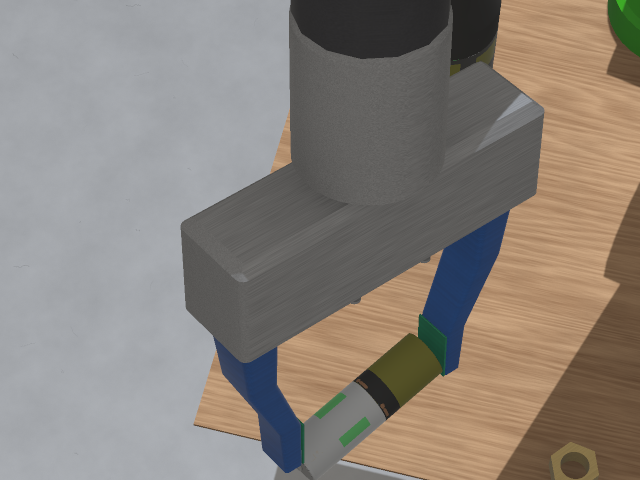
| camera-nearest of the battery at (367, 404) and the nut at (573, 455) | the battery |
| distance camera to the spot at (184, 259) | 0.77 meters |
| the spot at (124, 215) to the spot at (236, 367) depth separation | 1.60 meters |
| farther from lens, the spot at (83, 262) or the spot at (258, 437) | the spot at (83, 262) |
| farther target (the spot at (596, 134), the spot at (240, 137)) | the spot at (240, 137) |
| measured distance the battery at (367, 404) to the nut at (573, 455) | 0.41 meters |
